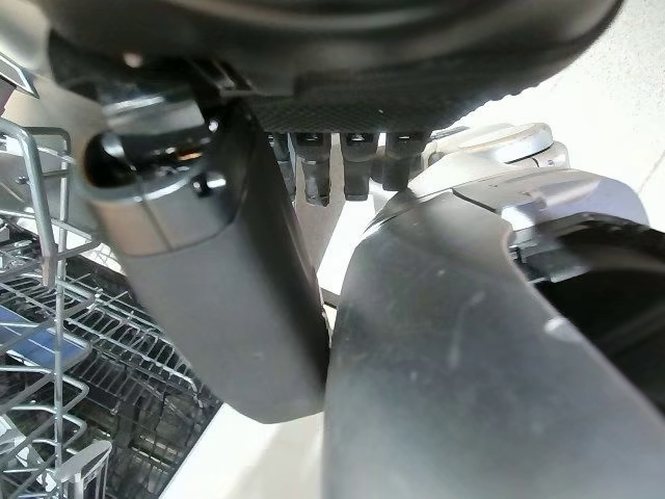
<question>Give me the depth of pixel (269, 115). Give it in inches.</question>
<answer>approximately 2.5 inches</answer>
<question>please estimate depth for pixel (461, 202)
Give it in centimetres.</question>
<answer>approximately 10.5 centimetres</answer>
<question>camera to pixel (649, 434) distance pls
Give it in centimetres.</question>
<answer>approximately 3.7 centimetres</answer>
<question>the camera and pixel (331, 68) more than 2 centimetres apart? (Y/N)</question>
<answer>Y</answer>
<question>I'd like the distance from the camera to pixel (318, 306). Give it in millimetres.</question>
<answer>approximately 76 millimetres</answer>
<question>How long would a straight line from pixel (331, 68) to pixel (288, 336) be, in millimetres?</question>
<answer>approximately 50 millimetres</answer>
